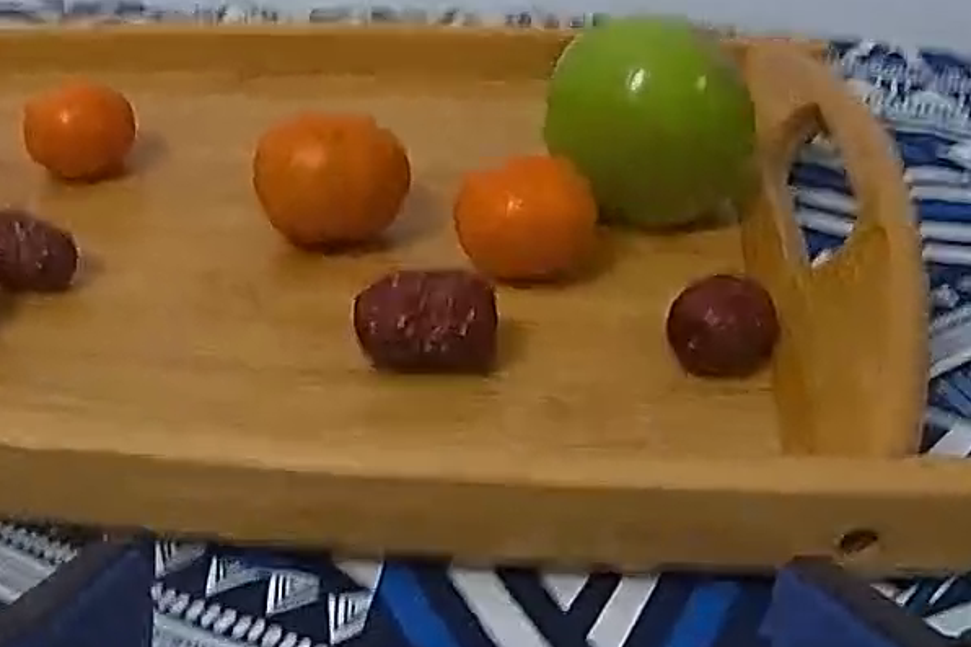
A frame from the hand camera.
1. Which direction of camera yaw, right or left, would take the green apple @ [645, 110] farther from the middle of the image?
left
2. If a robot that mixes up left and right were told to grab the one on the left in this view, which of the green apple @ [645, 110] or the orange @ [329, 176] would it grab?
the green apple
